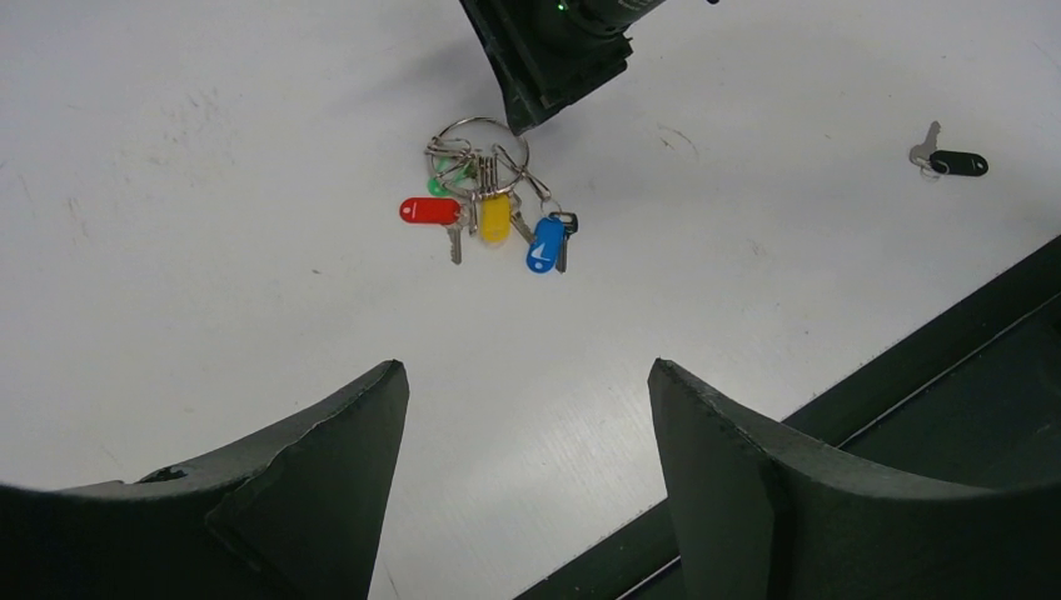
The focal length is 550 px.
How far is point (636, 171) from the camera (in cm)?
45.0
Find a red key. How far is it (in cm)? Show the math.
Location: (432, 211)
Edge pixels: (401, 211), (459, 211)
Apparent size = 459 - 401 = 58 px
Real size ≈ 4.7 cm
Depth = focal length * real size / apparent size = 550 * 4.7 / 58 = 44.6 cm
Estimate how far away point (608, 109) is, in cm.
47.2
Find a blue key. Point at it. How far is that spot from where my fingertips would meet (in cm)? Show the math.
Where the fingertips would meet: at (531, 372), depth ≈ 14.9 cm
Blue key: at (547, 244), depth ≈ 42.2 cm
Ahead = object depth - fingertip depth = 42.2 - 14.9 = 27.3 cm
Right of the fingertips ≈ 0.9 cm
Down from the fingertips ≈ -6.6 cm
Total distance = sqrt(ahead^2 + right^2 + down^2) = sqrt(27.3^2 + 0.9^2 + (-6.6)^2) = 28.1 cm
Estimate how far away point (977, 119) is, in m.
0.473
